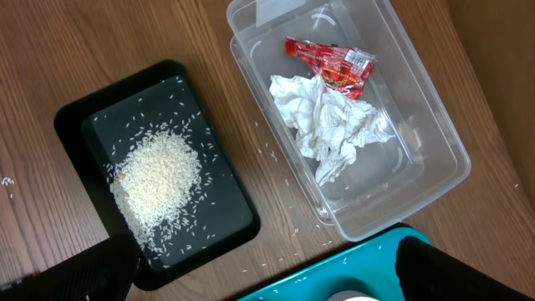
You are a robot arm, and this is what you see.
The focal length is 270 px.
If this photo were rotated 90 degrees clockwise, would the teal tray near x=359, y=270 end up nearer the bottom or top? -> bottom
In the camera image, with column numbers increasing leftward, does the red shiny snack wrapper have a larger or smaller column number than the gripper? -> smaller
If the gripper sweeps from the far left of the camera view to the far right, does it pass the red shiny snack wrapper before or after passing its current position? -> after
